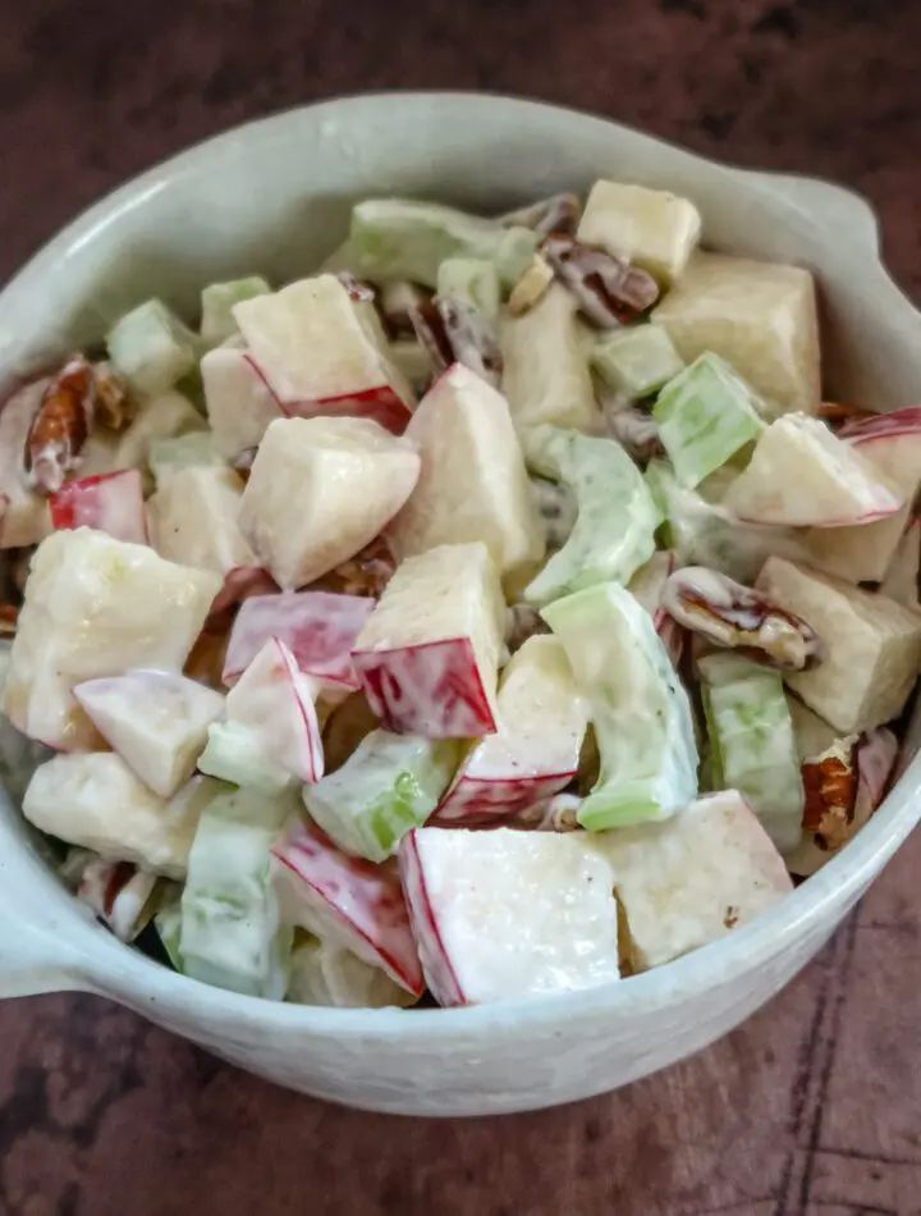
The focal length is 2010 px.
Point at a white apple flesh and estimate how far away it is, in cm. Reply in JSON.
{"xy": [508, 913], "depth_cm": 21.8}
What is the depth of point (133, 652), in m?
0.244
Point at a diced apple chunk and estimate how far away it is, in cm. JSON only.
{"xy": [468, 476], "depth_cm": 24.6}
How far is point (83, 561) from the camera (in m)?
0.240
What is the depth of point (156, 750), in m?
0.233
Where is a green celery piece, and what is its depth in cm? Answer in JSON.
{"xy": [628, 708], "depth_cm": 22.9}
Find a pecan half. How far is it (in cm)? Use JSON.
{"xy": [739, 618], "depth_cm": 23.8}
